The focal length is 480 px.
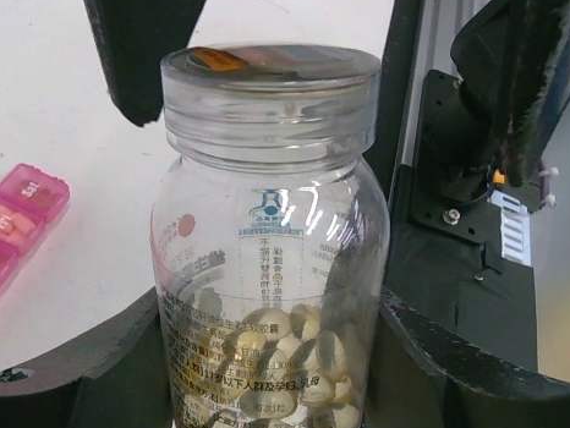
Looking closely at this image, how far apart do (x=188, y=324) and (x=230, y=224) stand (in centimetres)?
2.5

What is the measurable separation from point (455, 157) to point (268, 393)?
371 mm

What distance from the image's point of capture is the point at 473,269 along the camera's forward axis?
39.0cm

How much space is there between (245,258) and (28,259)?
0.272 meters

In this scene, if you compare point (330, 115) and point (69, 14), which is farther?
point (69, 14)

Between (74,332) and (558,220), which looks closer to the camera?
(74,332)

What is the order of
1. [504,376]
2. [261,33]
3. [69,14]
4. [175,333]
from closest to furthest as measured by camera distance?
[504,376] → [175,333] → [69,14] → [261,33]

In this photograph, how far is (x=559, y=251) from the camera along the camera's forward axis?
432mm

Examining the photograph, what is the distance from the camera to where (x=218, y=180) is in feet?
0.275

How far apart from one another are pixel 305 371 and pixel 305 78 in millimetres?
56

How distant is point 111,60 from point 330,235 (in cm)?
7.0

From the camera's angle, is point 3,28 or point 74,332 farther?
point 3,28

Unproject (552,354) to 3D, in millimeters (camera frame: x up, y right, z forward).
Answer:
(-109, 208, 372)

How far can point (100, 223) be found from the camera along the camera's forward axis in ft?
1.094

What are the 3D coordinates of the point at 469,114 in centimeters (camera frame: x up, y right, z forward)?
(8.2, 15.1, 39.8)

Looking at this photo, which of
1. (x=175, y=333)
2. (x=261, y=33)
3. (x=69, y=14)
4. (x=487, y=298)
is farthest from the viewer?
(x=261, y=33)

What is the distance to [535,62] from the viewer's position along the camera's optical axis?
69 millimetres

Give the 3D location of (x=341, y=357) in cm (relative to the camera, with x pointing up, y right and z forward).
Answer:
(-3.0, 1.2, 9.9)

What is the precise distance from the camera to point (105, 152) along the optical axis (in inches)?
14.31

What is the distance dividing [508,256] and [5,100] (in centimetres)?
42.4

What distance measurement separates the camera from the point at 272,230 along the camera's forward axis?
0.275ft

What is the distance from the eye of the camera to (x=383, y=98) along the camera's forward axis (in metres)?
0.485

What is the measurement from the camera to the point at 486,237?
0.409 m
